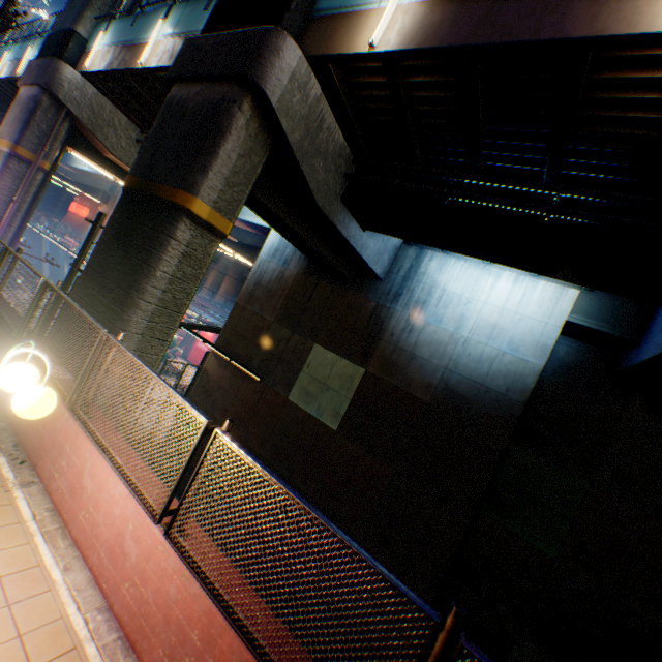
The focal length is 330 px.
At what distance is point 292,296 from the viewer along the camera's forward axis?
17.6 meters

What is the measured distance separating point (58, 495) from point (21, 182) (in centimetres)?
1781

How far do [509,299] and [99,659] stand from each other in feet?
45.6

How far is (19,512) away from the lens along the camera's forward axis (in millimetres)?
4020

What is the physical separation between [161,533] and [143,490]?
496 millimetres

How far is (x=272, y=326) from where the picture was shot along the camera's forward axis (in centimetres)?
1777

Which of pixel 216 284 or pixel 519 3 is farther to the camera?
pixel 216 284

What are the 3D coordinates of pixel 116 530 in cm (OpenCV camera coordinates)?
(-239, 221, 368)

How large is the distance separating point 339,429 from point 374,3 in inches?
540

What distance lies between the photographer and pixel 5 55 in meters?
22.8

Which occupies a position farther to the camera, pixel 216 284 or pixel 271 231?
pixel 216 284

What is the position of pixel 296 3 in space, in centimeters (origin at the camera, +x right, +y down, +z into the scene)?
(-81, -768, 776)

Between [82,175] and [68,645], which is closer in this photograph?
[68,645]

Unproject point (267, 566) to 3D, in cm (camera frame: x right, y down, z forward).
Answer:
(-263, 973, 1368)

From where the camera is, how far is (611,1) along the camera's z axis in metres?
4.94

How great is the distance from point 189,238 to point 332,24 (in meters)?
6.04

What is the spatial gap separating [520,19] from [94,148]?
20220mm

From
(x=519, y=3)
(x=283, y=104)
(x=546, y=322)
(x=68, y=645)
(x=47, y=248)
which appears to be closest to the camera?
(x=68, y=645)

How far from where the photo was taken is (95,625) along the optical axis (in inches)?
128

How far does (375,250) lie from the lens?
45.5 ft

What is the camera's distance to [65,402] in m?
4.64

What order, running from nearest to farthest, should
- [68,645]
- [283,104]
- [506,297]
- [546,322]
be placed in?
[68,645] → [283,104] → [546,322] → [506,297]

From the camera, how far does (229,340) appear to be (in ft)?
62.2
